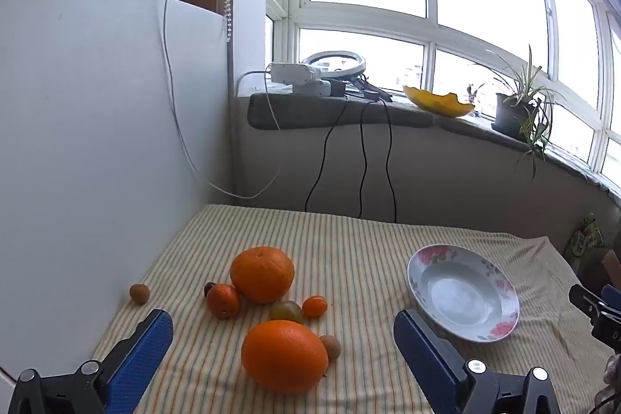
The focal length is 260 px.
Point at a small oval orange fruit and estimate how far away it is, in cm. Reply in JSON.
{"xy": [223, 300], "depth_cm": 27.1}
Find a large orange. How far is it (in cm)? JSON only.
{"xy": [283, 356], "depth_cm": 19.0}
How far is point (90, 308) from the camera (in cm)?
23.1
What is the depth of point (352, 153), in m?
0.549
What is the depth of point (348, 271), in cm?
35.3
